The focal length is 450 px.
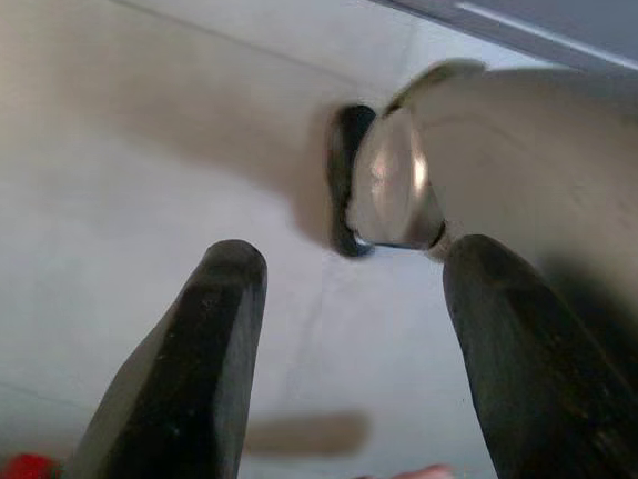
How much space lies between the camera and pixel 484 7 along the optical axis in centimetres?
53.9

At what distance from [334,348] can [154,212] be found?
30.1cm

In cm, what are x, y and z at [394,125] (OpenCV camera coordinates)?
(3.9, -5.9, 23.1)

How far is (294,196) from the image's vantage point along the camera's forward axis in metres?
0.575

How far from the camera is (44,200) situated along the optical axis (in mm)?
552

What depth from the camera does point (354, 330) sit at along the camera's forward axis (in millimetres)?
629

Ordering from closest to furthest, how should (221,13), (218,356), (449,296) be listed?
1. (218,356)
2. (449,296)
3. (221,13)

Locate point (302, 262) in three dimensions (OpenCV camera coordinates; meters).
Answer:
(-0.022, 0.031, 0.599)

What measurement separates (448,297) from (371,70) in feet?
1.610

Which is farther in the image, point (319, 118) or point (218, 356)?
point (319, 118)

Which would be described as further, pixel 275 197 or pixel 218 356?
pixel 275 197

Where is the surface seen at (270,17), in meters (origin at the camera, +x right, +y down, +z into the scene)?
(-0.057, -0.261, 0.528)

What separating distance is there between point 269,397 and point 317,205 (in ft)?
0.942

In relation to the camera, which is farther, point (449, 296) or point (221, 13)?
point (221, 13)

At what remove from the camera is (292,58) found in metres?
0.536

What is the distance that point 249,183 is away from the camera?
0.566 m

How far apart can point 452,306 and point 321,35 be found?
0.505 m

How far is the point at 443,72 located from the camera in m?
0.205

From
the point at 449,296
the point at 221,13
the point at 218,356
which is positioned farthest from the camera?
the point at 221,13

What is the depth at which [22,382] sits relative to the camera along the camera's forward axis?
60.7cm

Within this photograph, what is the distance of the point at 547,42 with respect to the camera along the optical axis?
546 millimetres

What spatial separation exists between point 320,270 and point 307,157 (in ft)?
0.493

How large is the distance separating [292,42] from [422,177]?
39.7 cm
